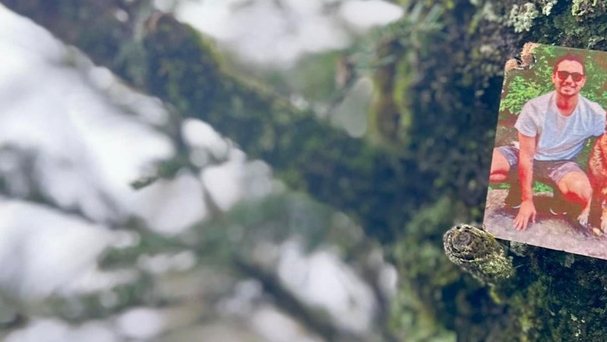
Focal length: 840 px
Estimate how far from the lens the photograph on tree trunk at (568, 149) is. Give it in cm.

It's roughly 35.3 cm from the lens.

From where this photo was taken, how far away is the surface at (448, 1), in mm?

Depth: 438 mm.

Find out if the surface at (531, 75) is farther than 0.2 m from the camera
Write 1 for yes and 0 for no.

1

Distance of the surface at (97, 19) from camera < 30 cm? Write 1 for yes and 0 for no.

0

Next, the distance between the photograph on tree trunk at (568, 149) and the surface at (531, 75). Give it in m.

I'd say 0.035 m.

